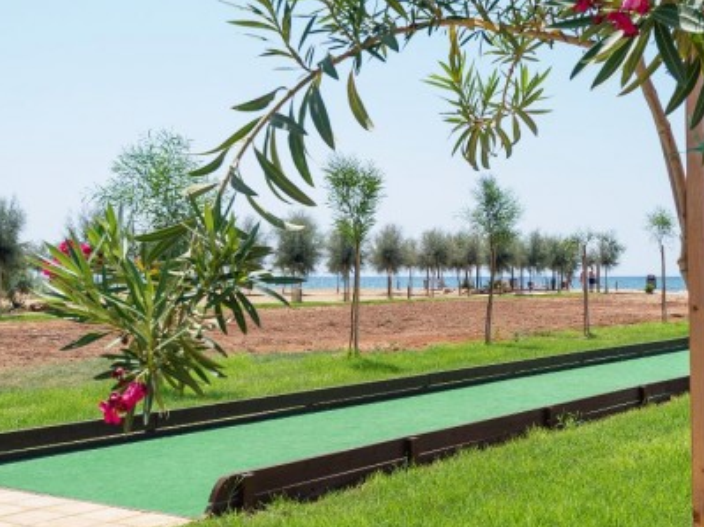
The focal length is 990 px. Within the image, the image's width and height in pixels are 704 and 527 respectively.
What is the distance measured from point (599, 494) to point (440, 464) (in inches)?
65.2

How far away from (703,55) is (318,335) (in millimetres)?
24542

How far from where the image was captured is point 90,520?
708 cm

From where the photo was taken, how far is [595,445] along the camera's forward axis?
9.36m

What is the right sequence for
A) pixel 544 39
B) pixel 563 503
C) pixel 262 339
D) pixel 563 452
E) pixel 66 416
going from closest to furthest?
pixel 544 39
pixel 563 503
pixel 563 452
pixel 66 416
pixel 262 339

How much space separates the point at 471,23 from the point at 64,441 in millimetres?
7868

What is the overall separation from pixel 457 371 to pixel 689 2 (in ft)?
43.8

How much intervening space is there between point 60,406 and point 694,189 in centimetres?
1095

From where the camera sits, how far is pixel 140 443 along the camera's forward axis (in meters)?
10.3

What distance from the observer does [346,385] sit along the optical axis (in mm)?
13756

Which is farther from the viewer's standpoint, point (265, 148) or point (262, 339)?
point (262, 339)

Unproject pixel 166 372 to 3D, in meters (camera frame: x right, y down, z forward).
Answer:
(-0.47, 0.28, 2.50)

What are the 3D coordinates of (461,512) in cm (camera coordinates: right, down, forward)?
(74, 168, 667)

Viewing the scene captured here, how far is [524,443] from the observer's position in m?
9.46

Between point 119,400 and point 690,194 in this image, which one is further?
point 690,194

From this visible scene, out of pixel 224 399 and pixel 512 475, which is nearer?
pixel 512 475

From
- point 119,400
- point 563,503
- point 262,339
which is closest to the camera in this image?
point 119,400

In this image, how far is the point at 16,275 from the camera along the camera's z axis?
49429 millimetres

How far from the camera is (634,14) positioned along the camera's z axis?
6.69ft

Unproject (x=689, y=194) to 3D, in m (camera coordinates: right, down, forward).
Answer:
(1.01, -0.21, 2.95)

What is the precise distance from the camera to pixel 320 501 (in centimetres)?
736

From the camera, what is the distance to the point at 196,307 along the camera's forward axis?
2518mm

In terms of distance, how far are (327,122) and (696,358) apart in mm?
1316
